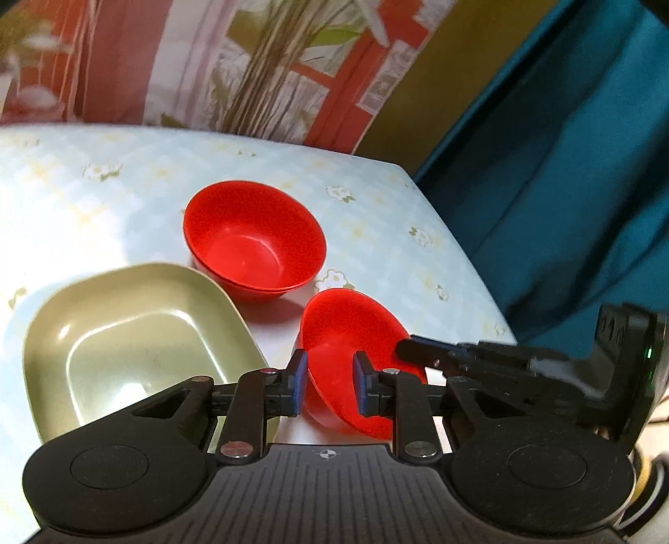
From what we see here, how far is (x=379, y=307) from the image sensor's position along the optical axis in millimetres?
253

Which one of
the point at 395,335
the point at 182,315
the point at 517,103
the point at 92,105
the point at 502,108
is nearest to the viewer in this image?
the point at 182,315

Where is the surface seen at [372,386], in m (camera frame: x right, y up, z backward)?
(0.016, -0.037, -0.109)

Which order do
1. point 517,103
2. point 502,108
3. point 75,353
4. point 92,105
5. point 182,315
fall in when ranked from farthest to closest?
point 502,108
point 517,103
point 92,105
point 182,315
point 75,353

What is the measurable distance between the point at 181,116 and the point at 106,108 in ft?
0.444

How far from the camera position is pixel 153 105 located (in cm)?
38.0

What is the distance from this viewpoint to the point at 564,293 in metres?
0.370

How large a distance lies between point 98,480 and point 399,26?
0.582 m

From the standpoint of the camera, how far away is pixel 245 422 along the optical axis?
0.072 m

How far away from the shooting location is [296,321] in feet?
0.895

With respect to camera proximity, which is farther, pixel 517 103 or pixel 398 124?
pixel 398 124

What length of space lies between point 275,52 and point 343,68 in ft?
0.381

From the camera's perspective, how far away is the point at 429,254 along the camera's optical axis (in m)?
0.443

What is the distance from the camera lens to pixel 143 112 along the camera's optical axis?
38.2cm

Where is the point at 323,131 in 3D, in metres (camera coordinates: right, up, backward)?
(-0.010, 0.272, -0.515)

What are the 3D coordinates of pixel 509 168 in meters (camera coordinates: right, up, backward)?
(0.302, 0.193, -0.437)

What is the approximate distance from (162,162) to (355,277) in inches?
10.33

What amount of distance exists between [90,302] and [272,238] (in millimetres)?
177

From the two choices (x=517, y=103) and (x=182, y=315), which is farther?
(x=517, y=103)

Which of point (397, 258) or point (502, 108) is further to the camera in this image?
point (502, 108)

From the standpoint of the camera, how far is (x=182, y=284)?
0.694 feet

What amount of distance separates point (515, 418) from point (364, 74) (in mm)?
540

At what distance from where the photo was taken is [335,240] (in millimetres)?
364
